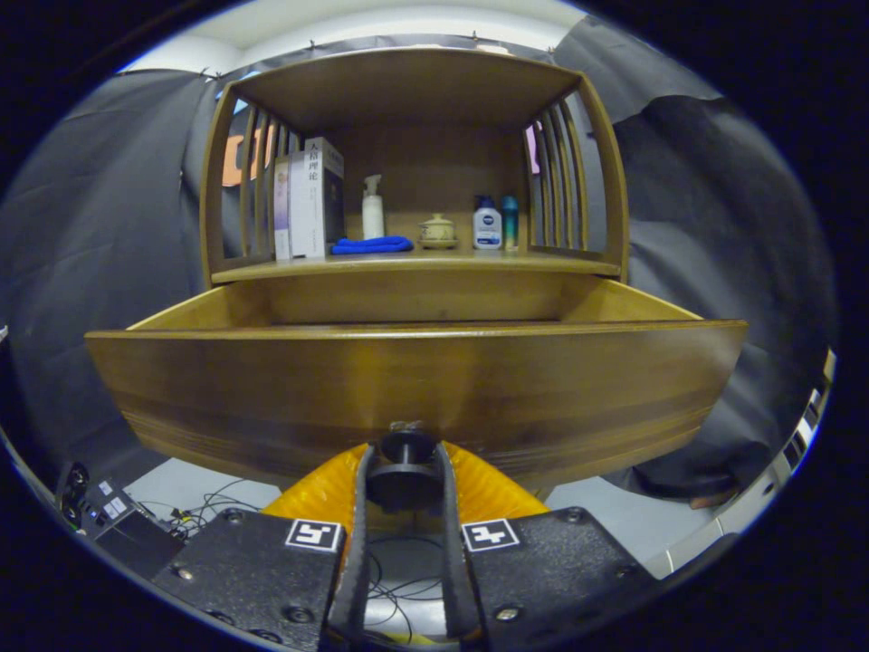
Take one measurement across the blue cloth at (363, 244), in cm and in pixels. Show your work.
Actual size ≈ 14.5 cm
Opposite edges: (333, 246), (412, 243)
Apparent size = sqrt((412 - 333)^2 + (246 - 243)^2) = 79 px
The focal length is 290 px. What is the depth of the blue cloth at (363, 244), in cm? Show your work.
Depth = focal length * actual size / apparent size = 290 * 14.5 / 79 = 53.2 cm
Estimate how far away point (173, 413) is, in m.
0.15
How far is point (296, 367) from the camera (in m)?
0.14
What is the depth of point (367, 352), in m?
0.13
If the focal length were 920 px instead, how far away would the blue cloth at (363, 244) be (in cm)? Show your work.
Depth = focal length * actual size / apparent size = 920 * 14.5 / 79 = 168.9 cm
